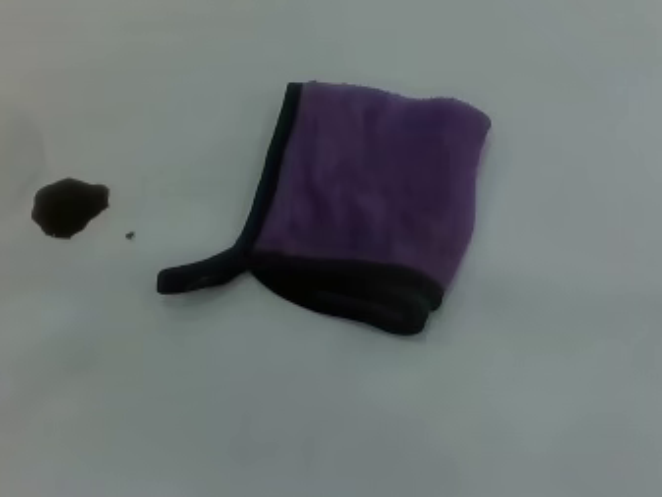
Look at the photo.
### How wide does the hand have to open to take the stain? [mm] Leave out the unit.
36

### Estimate the distance from the camera to the rag. [mm] Leave out the unit.
579

